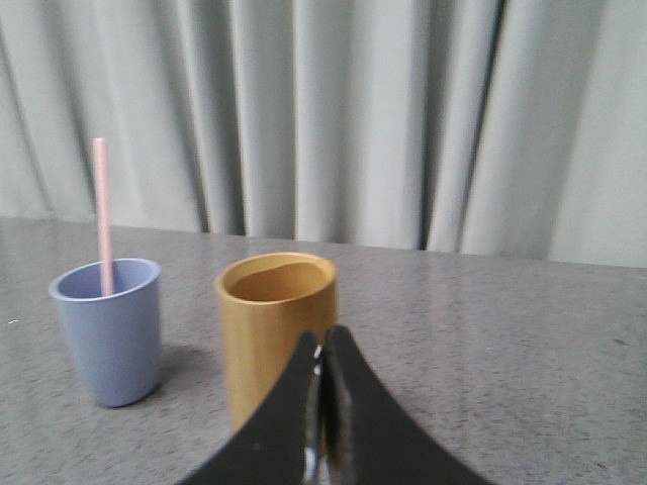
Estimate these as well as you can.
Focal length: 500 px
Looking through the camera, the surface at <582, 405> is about 39.1 cm away.
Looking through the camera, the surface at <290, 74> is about 71.8 cm away.
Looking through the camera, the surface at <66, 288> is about 40.0 cm away.
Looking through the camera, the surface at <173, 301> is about 58.3 cm away.
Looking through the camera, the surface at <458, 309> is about 54.0 cm away.
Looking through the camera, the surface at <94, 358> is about 38.3 cm away.
